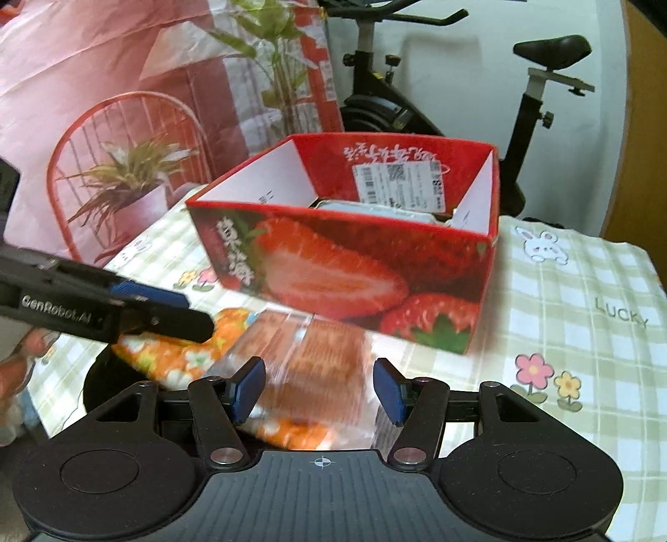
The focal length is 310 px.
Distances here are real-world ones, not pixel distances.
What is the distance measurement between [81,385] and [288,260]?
328 mm

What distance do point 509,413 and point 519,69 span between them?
1250mm

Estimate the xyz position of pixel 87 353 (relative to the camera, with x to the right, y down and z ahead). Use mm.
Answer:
(-336, 91, 353)

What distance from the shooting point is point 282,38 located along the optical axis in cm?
68.5

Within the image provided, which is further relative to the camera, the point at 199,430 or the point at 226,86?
the point at 226,86

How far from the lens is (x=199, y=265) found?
17.88 inches

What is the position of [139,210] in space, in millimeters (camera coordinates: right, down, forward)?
(-424, -191, 632)

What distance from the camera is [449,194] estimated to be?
38.7 centimetres

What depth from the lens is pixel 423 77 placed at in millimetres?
1002

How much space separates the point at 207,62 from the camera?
1.917 ft

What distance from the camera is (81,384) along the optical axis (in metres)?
0.313

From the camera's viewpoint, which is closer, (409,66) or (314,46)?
(314,46)

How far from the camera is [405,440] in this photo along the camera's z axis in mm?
61

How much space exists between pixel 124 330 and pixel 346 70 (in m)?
1.248

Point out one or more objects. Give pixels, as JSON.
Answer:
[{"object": "packet", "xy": [321, 367]}]

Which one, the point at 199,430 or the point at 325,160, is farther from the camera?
the point at 325,160

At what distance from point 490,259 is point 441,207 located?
9.65 inches

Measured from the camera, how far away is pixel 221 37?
57.0 centimetres
